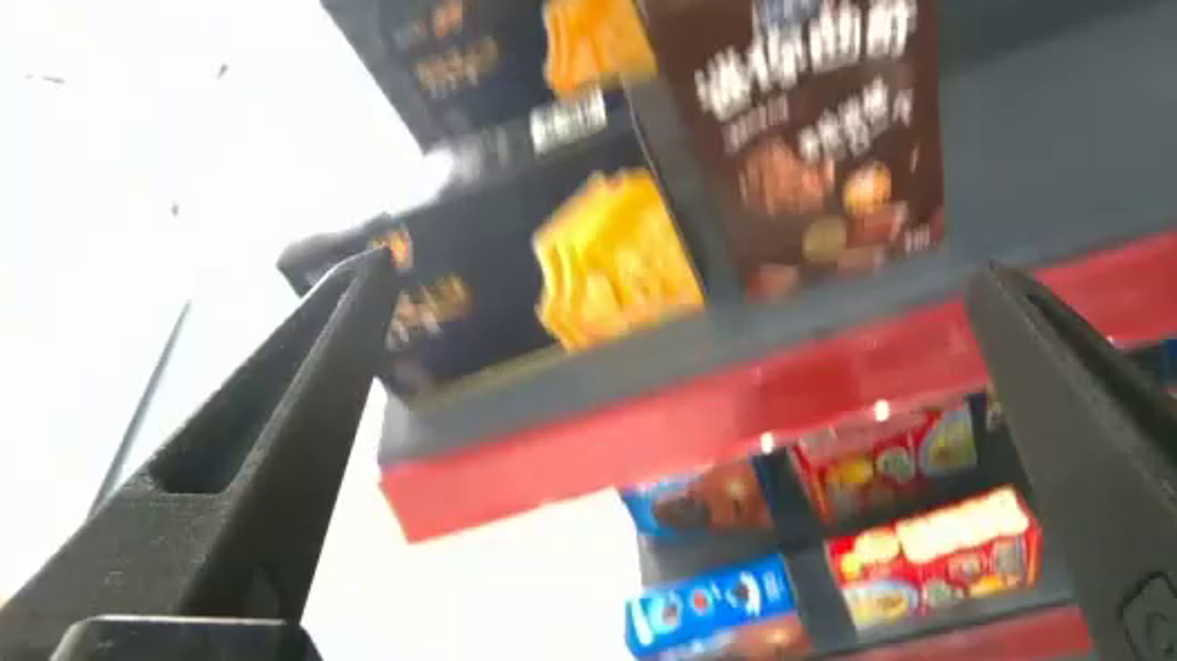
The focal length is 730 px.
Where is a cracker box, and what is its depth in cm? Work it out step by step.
Pixel: (715, 624)
Edges: (631, 649), (795, 605)
Apparent span = √((795 - 631)² + (649 - 605)²) = 170 px
True span ≈ 13.5 cm
Depth = focal length · true span / apparent span = 730 · 13.5 / 170 = 58.0 cm
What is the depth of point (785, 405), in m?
0.332
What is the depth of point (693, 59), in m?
0.258
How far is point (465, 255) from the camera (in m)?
0.312
